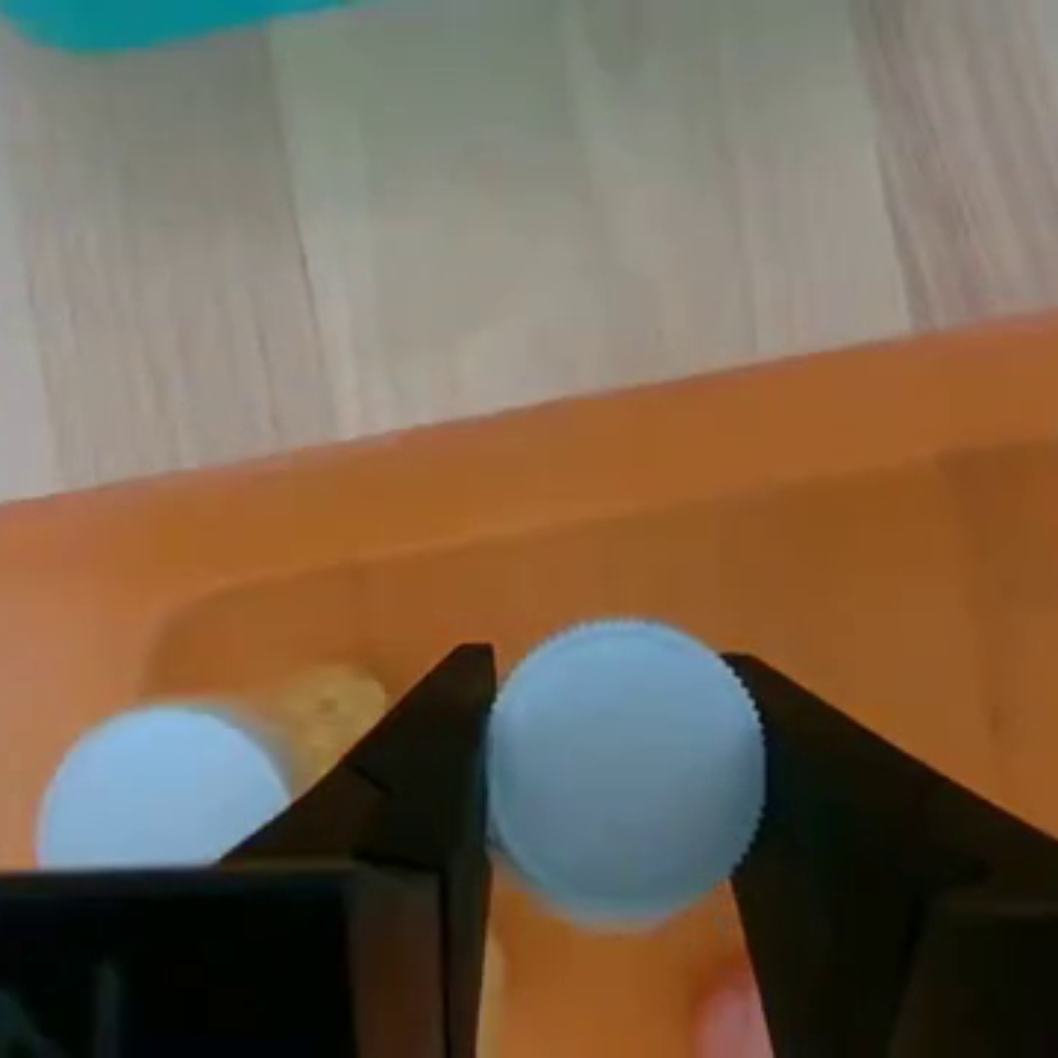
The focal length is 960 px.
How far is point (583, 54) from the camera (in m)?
0.159
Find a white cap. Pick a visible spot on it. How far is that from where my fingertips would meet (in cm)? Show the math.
Where the fingertips would meet: at (622, 705), depth ≈ 11.0 cm
White cap: at (627, 753), depth ≈ 8.6 cm
Forward = object depth - fingertip depth = 8.6 - 11.0 = -2.4 cm
Right of the fingertips ≈ -0.2 cm
Down from the fingertips ≈ 0.0 cm
Total distance = √(forward² + right² + down²) = √((-2.4)² + (-0.2)² + 0.0²) = 2.4 cm
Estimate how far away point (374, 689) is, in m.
0.155
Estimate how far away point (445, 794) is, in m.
0.072
